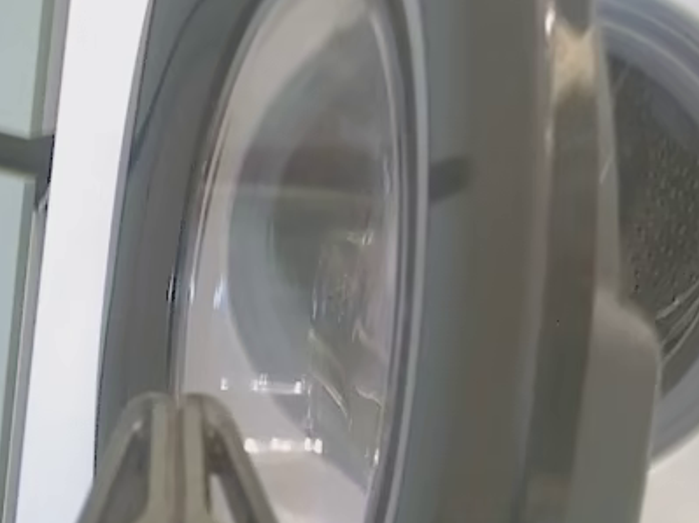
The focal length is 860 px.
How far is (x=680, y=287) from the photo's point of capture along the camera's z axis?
552 millimetres

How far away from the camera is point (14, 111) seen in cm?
58.2

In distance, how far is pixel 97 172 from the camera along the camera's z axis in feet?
1.929

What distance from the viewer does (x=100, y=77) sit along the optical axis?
564 mm

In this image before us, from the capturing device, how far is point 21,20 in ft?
1.845

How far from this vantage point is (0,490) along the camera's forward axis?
683mm

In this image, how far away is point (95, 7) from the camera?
55.2 centimetres

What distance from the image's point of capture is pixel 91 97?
568 millimetres

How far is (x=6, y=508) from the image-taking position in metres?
0.691
